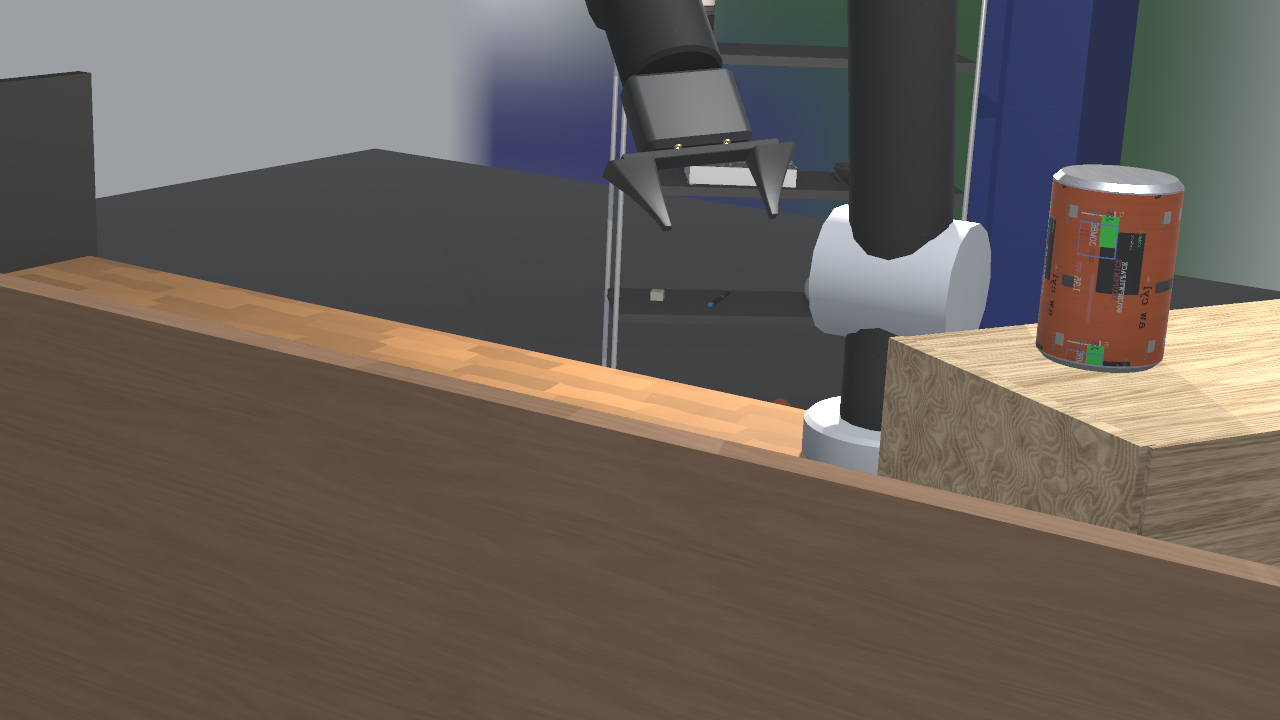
(1) what depth is the can at (x=1109, y=267) at
(A) 1048 millimetres
(B) 558 millimetres
(C) 158 millimetres
(D) 297 millimetres
Solution: A
(2) Depth comparison between the spot at (x=1260, y=542) and the spot at (x=136, y=297): which is farther?
(A) the spot at (x=1260, y=542)
(B) the spot at (x=136, y=297)
Solution: B
(3) Distance from camera: which is greater, the spot at (x=1087, y=305) or the spot at (x=1060, y=690)?
(A) the spot at (x=1060, y=690)
(B) the spot at (x=1087, y=305)
Solution: B
(4) Compute the depth of the spot at (x=1040, y=506) in camera coordinates.
(A) 2184 millimetres
(B) 1009 millimetres
Solution: B
